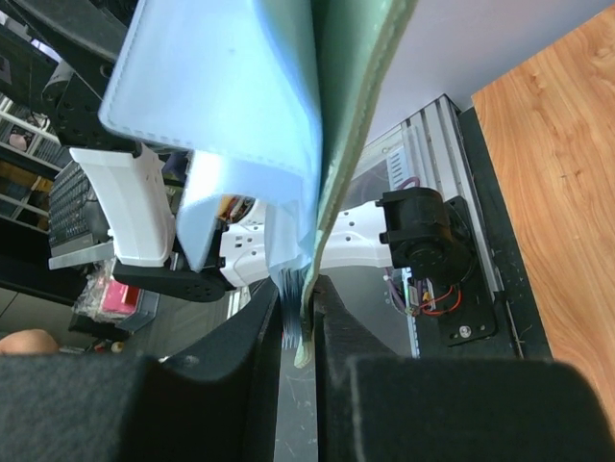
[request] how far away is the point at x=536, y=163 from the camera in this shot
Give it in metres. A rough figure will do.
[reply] 0.51
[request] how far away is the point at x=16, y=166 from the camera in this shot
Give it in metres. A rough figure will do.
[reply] 3.89
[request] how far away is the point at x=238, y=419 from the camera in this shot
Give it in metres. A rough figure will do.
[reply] 0.06
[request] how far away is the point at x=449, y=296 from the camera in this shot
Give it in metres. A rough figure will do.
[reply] 0.51
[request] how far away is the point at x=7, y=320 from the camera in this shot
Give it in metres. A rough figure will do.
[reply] 3.78
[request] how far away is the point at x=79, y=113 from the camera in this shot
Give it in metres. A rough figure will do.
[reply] 0.29
